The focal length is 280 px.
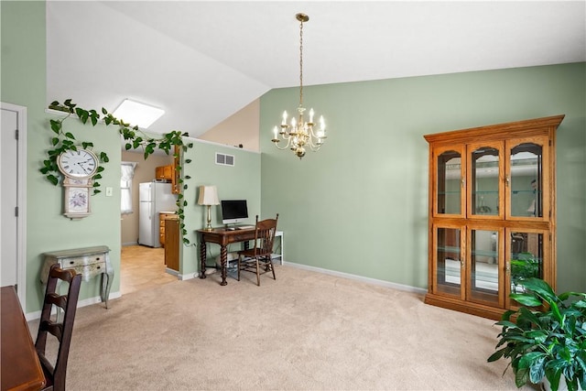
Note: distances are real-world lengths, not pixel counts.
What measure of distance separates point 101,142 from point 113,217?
0.89m

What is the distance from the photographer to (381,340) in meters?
2.46

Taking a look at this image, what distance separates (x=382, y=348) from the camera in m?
2.33

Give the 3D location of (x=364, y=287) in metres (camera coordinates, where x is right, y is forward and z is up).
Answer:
(0.98, 3.86, -1.25)

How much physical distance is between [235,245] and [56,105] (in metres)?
3.10

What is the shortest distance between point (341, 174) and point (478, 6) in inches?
98.7

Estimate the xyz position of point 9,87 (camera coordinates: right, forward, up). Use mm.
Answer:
(-2683, 2678, 1023)

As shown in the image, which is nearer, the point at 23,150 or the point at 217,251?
the point at 23,150

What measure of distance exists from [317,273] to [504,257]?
2.49m

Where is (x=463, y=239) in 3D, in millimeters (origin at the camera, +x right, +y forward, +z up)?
(1847, 3059, -475)

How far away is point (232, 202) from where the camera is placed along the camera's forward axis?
4.62m

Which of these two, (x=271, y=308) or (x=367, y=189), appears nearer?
(x=271, y=308)

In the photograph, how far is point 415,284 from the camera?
3678mm

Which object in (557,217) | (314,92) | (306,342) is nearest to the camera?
(306,342)

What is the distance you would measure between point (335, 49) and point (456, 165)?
6.12 ft

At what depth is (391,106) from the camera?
386 centimetres

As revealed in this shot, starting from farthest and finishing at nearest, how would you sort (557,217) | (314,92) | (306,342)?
(314,92), (557,217), (306,342)

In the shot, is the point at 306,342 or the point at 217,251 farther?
the point at 217,251

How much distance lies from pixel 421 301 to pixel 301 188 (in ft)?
7.99

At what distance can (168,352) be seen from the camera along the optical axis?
2.23m

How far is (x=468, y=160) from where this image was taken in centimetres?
303

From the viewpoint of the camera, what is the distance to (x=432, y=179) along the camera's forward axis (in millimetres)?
3229

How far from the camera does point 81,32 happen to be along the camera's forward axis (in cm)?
311
